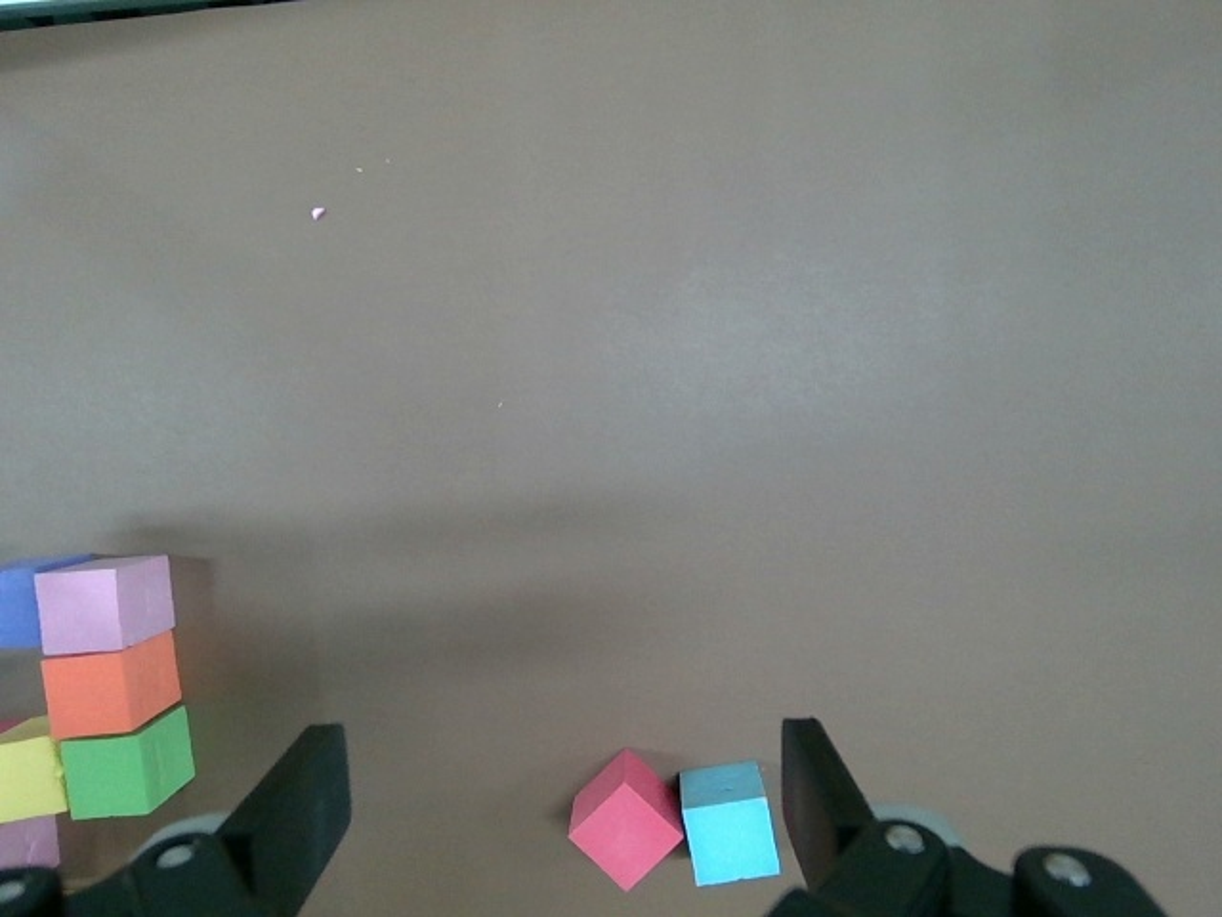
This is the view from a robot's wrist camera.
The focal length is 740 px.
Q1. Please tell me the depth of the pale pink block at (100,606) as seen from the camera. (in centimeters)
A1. 52.7 cm or so.

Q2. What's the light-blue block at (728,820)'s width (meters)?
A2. 0.061 m

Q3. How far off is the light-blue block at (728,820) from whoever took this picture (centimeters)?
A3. Estimated at 52.6 cm.

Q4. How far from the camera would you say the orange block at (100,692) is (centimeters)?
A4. That's 52.8 cm.

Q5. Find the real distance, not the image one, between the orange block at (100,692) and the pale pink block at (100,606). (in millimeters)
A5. Roughly 62 mm.

